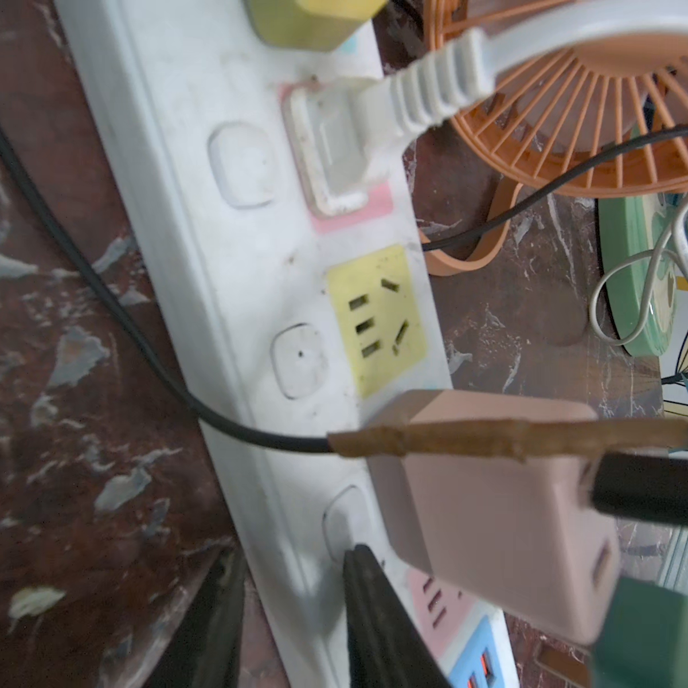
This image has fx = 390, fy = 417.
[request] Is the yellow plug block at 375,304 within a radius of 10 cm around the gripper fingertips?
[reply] yep
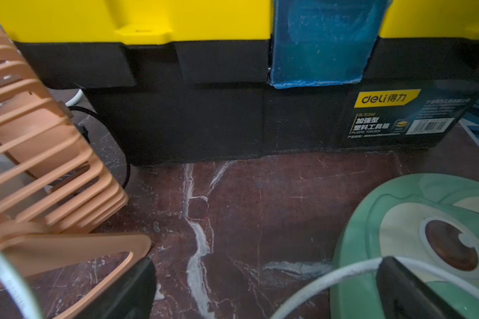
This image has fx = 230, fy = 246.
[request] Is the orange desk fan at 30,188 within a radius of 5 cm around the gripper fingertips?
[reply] nope
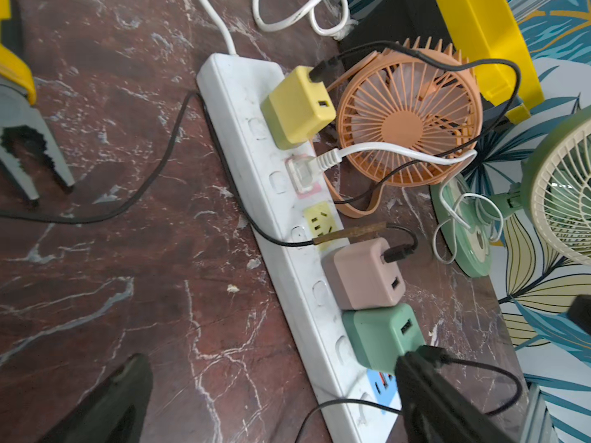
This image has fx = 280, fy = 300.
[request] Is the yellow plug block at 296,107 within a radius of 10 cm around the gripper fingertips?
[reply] nope
